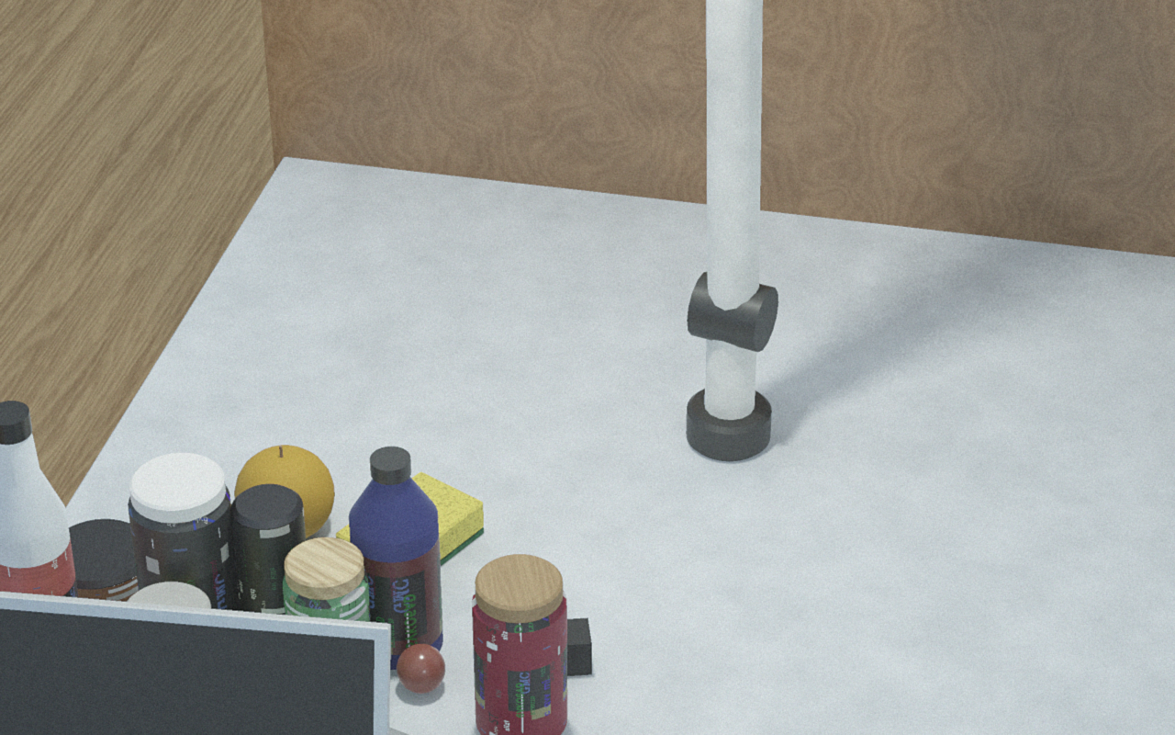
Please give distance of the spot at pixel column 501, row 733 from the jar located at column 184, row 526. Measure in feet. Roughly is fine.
1
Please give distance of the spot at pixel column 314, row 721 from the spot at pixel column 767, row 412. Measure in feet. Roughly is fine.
2
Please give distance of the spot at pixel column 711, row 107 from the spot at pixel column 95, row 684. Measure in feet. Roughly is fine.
2
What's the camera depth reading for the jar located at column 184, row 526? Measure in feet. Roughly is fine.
6
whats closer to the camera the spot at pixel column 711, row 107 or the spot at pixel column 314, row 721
spot at pixel column 314, row 721
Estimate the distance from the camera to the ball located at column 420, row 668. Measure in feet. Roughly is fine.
6
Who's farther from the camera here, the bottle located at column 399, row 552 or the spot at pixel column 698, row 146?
spot at pixel column 698, row 146
